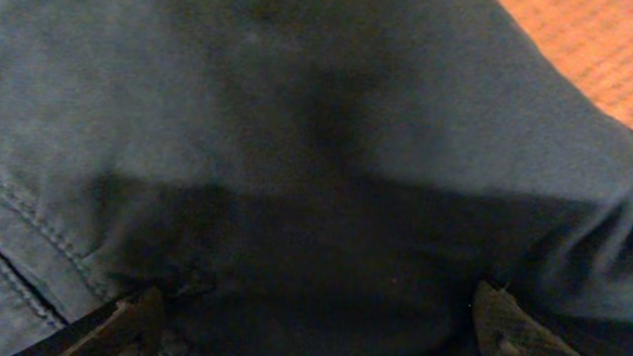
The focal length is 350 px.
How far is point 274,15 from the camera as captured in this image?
0.368 feet

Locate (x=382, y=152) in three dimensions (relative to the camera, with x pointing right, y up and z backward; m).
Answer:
(0.020, 0.008, -0.105)

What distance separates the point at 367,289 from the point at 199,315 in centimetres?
4.9

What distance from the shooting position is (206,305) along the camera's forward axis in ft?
0.334

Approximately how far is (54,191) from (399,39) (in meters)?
0.116

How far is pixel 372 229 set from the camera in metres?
0.102

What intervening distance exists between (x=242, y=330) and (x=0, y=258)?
78mm

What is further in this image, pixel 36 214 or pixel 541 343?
pixel 36 214

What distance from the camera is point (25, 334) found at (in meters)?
0.102

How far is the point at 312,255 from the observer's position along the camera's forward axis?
3.98 inches

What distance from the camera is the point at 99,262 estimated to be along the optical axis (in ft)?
0.338

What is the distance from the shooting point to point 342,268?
0.330 ft

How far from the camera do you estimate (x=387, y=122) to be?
0.349 ft

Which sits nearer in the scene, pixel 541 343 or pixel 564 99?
pixel 541 343

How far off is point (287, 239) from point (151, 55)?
0.242 feet

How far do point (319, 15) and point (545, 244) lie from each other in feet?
0.312

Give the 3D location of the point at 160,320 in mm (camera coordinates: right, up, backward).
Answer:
(-43, -39, -95)

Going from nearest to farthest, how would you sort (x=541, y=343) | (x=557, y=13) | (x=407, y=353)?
(x=541, y=343), (x=407, y=353), (x=557, y=13)

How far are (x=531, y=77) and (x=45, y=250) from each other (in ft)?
0.510

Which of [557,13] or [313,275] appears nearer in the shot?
[313,275]

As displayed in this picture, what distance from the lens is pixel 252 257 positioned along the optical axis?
0.101 metres

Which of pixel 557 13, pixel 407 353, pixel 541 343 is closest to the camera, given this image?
pixel 541 343

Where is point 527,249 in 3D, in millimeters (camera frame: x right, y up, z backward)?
(60, -20, -99)
